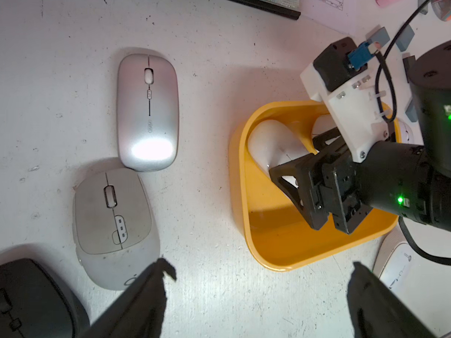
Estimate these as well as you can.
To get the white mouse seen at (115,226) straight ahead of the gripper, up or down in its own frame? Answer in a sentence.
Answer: In the tool frame, pointing straight at the white mouse seen at (115,226) requires the gripper to move down.
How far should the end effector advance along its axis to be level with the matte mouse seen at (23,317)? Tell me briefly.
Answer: Around 5.1 centimeters forward.
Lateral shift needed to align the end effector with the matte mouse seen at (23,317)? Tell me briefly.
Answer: Probably 18.0 centimeters left.
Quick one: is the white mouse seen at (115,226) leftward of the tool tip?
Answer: Yes.
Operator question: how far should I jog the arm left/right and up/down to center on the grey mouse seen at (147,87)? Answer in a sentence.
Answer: Move the gripper 10.6 centimeters left and 2.0 centimeters up.
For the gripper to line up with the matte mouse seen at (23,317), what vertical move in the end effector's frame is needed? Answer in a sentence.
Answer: Nudge it 11.5 centimeters down.
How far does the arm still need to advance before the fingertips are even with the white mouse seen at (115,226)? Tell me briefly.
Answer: About 9.7 centimeters, forward only.
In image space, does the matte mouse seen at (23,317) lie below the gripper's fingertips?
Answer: Yes.
